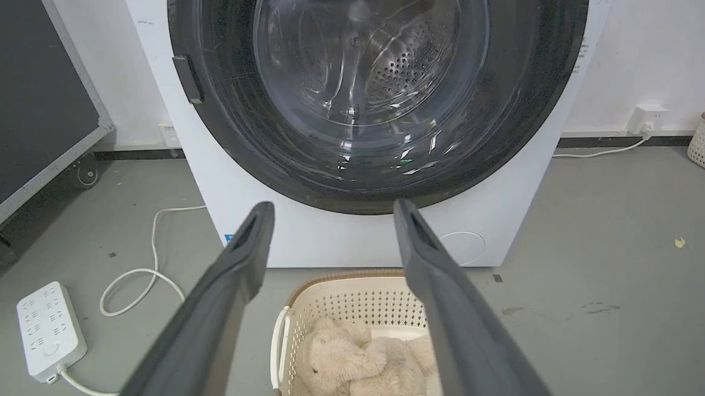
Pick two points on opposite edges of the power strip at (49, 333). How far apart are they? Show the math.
Actual size ~ 11.4 cm
Endpoints: (22, 343), (77, 323)
Size in pixels = sqrt((77 - 22)**2 + (343 - 323)**2) = 59 px
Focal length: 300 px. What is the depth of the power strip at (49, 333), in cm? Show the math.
Distance from the camera = focal length * actual size / size in pixels = 300 * 11.4 / 59 = 58.0 cm
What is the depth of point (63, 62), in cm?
86.7
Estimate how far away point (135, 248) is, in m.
0.791
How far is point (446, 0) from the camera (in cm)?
37.0
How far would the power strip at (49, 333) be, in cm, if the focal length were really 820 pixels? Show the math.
Distance from the camera = focal length * actual size / size in pixels = 820 * 11.4 / 59 = 158.4 cm
